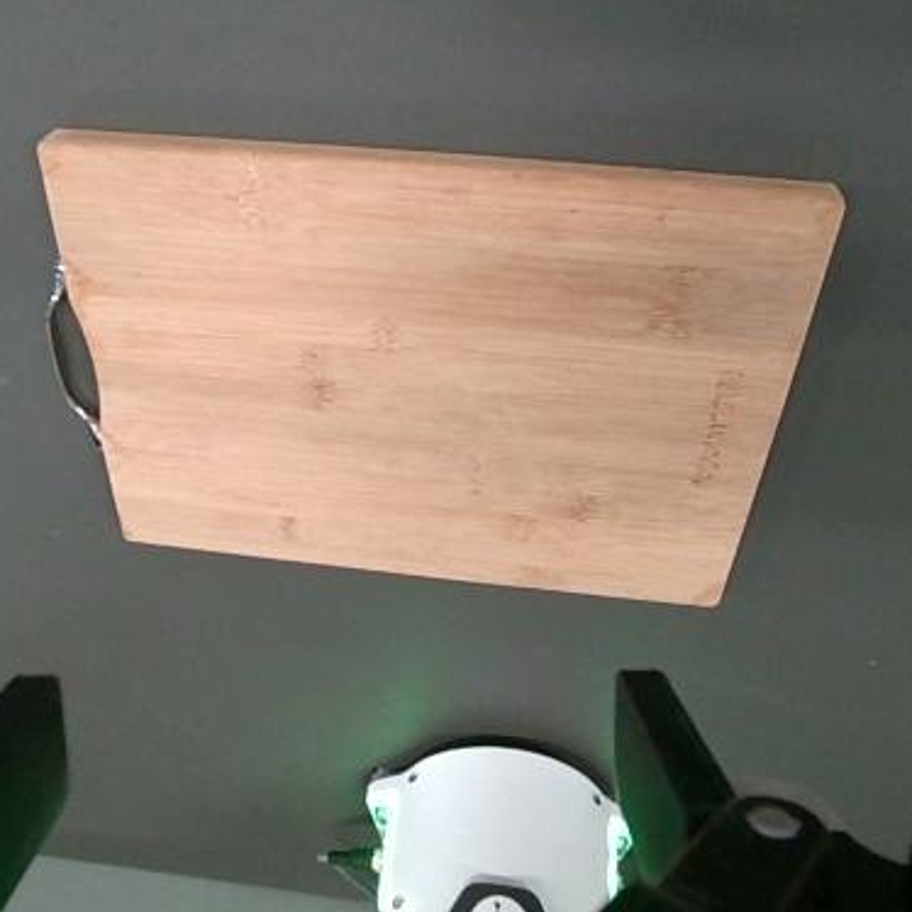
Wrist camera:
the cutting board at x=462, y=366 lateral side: right
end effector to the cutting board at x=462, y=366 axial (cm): 27.3
